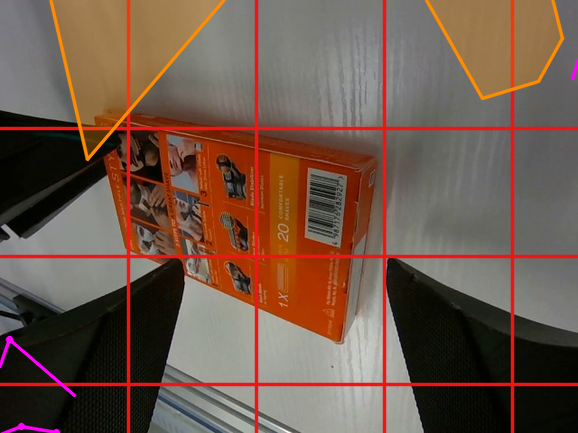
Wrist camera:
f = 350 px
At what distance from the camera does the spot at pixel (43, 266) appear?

About 43.8 centimeters.

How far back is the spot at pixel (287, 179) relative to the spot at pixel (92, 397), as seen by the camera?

About 8.1 centimeters.

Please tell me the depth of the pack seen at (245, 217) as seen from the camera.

About 18.4 centimeters.

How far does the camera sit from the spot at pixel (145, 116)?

About 21.7 centimeters.

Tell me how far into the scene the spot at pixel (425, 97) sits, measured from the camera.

About 13.9 centimeters.

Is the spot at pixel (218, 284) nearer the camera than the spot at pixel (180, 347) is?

Yes.

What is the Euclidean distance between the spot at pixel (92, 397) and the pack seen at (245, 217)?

About 11.4 centimeters.

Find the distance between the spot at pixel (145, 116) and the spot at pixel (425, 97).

About 16.3 centimeters.

